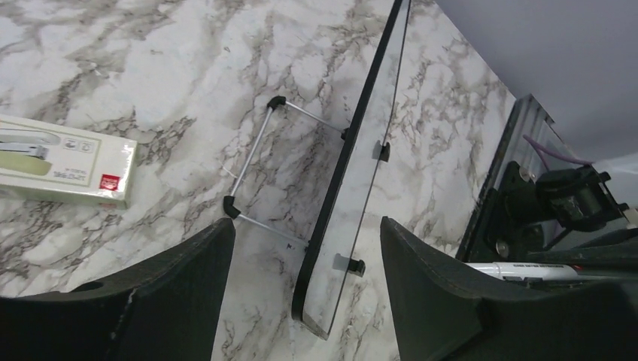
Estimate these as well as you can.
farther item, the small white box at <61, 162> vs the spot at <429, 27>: The spot at <429, 27>
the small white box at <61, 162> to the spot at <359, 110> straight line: 230mm
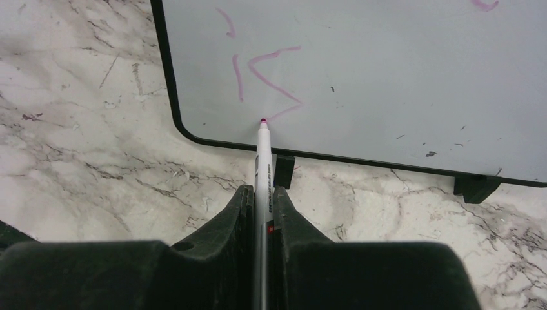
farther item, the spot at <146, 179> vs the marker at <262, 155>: The spot at <146, 179>
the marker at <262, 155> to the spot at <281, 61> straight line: 53mm
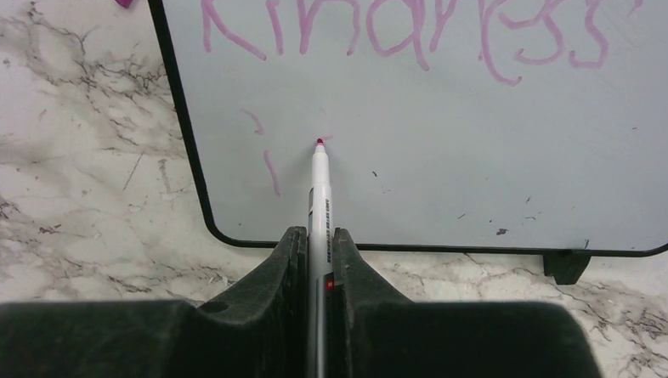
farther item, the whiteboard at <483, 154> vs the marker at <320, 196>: The whiteboard
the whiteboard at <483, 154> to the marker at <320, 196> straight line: 93mm
